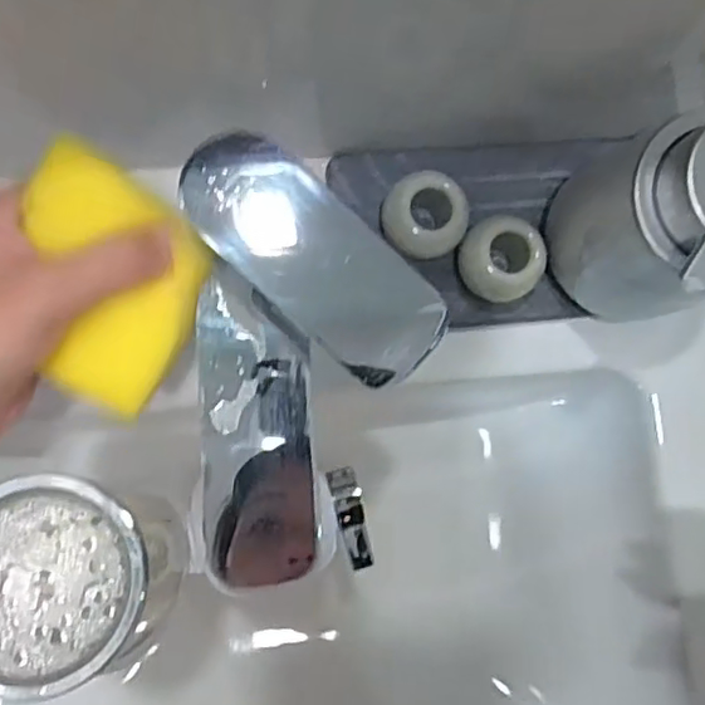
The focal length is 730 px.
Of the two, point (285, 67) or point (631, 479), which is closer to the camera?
point (285, 67)

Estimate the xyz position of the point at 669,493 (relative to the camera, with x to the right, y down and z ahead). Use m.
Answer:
(0.182, 0.081, 0.420)

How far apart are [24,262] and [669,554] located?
1.205ft

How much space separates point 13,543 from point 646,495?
1.126 feet

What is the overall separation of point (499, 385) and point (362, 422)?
0.095 metres

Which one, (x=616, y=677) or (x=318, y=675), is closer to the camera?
(x=616, y=677)

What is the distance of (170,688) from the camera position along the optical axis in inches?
17.88

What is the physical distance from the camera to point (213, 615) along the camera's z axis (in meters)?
0.481

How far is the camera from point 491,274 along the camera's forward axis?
0.374 meters

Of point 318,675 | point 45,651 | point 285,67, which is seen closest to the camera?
point 45,651

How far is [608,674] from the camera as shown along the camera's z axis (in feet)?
1.392

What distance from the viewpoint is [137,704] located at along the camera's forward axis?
17.51 inches

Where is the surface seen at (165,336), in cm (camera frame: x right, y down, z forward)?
(-6.7, -0.6, 26.2)

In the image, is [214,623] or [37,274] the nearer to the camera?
[37,274]

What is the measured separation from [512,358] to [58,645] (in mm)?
290

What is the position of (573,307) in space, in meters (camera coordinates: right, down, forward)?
(0.122, -0.025, 0.400)

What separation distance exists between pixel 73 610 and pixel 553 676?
0.321m

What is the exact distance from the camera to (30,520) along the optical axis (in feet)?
0.704

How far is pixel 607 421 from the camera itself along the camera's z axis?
44.0 centimetres

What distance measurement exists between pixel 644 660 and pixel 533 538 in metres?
0.088

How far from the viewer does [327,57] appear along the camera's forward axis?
1.265 feet

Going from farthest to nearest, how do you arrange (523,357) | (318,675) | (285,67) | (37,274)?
(318,675), (523,357), (285,67), (37,274)

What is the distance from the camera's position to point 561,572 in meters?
0.447
